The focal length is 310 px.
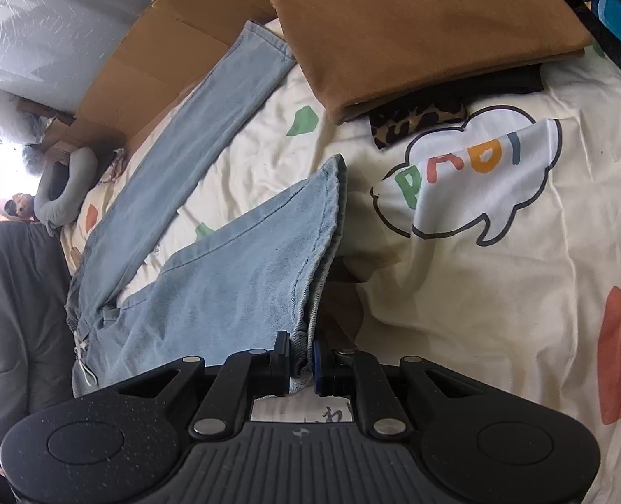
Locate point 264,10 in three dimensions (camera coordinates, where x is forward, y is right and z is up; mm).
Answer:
(405, -77, 424)

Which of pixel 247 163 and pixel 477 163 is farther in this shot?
pixel 247 163

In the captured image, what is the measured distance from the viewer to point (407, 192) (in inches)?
8.93

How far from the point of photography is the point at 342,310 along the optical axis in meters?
0.248

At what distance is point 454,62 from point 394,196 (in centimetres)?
12.3

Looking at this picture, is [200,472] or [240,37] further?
[240,37]

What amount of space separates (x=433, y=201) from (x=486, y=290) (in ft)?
0.242

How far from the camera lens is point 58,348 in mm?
680

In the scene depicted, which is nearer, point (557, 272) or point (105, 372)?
point (557, 272)

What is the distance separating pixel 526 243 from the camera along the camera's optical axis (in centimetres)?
17.6

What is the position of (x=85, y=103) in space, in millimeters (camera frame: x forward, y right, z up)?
(601, -618, 425)

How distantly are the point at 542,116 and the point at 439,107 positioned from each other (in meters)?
0.090

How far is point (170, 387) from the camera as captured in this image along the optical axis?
0.066 m

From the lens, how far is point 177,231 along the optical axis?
44.9 centimetres

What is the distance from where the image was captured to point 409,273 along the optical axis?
220 millimetres

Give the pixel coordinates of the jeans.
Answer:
(232,283)

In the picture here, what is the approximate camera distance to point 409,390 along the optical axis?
0.075m

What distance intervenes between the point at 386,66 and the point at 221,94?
0.341 metres
